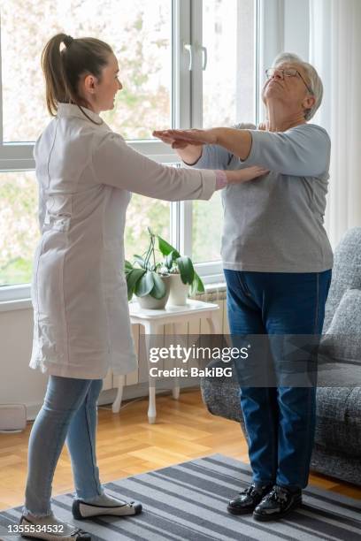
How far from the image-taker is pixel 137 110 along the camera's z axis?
4.28m

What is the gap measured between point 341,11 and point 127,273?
173cm

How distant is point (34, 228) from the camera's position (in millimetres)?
3953

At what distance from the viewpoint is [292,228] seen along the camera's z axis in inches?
103

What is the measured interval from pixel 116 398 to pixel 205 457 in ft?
2.78

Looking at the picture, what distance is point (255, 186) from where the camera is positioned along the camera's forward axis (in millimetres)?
2654

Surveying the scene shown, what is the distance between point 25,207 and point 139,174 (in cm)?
159

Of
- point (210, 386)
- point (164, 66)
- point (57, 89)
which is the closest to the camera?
point (57, 89)

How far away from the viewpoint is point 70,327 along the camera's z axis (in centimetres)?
246

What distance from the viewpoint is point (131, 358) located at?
256 cm

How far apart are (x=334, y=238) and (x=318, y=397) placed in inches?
71.0

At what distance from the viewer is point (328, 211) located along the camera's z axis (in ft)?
15.2

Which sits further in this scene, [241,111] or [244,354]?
[241,111]

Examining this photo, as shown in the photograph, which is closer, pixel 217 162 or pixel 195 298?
pixel 217 162

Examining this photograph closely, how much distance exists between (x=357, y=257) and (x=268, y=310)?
1015 millimetres

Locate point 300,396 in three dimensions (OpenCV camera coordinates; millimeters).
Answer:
(361, 379, 2697)

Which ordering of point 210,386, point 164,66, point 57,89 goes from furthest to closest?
1. point 164,66
2. point 210,386
3. point 57,89

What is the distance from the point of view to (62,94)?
246cm

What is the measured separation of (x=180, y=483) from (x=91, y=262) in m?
1.01

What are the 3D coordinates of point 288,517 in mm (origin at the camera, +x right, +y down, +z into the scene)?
(335, 764, 2771)

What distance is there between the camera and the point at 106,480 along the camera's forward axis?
123 inches

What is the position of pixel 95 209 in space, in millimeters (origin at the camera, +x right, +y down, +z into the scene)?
(-233, -168, 2445)

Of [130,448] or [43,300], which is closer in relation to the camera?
[43,300]
